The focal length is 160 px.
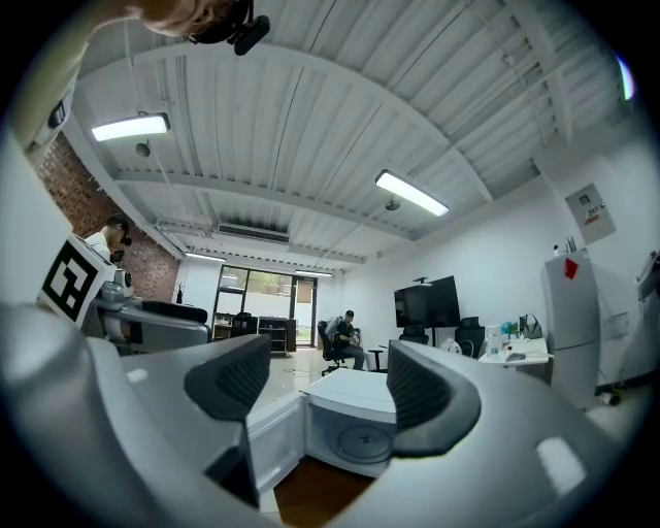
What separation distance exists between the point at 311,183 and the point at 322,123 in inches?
35.48

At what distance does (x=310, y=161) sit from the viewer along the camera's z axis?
190.0 centimetres

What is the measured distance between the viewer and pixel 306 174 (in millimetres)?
2098

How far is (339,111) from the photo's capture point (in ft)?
4.27

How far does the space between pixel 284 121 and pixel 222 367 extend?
2.12 m

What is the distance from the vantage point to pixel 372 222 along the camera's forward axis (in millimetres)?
2933

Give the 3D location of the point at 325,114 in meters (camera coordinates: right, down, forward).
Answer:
(-0.032, -1.528, 1.342)

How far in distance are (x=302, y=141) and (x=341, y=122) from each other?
1.725 ft

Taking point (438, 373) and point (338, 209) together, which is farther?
point (338, 209)

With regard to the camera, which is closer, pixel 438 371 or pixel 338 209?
pixel 438 371

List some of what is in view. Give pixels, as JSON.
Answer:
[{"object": "microwave", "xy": [356, 424]}]

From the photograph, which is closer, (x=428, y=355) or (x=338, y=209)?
(x=428, y=355)

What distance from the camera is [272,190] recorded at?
2.36 meters

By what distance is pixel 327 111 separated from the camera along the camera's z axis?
4.298ft

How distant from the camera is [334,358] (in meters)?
2.55

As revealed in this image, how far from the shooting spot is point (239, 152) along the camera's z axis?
171.1 cm

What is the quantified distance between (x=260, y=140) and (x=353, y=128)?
44.81 inches

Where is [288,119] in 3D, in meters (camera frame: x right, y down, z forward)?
(-0.447, -1.534, 1.380)
